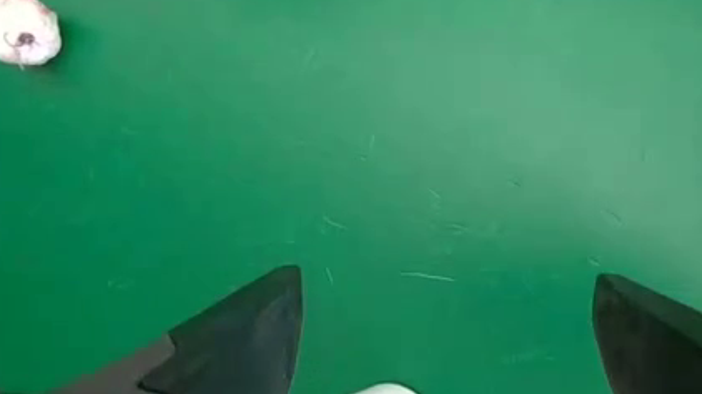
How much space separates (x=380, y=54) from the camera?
0.287 meters

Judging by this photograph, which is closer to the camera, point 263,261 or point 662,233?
point 662,233

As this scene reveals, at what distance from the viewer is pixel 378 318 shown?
0.912 ft

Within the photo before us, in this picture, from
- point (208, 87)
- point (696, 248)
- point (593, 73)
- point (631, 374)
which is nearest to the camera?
point (631, 374)

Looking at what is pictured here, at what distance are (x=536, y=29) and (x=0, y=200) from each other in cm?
35.7

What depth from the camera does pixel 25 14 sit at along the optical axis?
0.345 m

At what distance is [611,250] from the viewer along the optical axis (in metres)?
0.239

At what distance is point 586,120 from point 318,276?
158mm

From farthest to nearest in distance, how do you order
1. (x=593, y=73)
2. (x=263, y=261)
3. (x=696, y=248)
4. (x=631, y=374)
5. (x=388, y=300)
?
(x=263, y=261) > (x=388, y=300) > (x=593, y=73) > (x=696, y=248) > (x=631, y=374)

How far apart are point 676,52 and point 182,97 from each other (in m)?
0.268

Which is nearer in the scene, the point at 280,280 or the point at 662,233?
the point at 280,280

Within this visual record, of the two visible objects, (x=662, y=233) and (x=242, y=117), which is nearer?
(x=662, y=233)

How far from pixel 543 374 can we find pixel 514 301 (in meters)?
0.036

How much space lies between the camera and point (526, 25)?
10.22 inches

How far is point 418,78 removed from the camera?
27.8 cm

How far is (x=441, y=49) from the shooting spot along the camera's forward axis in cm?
27.5

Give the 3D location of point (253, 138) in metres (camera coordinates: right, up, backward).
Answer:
(-0.054, 0.033, -0.312)

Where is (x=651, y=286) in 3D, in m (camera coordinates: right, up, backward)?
(0.136, -0.041, -0.231)

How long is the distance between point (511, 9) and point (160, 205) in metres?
0.228

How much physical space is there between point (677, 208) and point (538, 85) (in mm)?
86

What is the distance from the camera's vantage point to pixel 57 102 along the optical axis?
36.9 cm

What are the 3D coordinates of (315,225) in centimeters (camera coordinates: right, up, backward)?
(-1.9, -1.5, -29.5)

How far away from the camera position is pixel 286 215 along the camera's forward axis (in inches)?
11.85
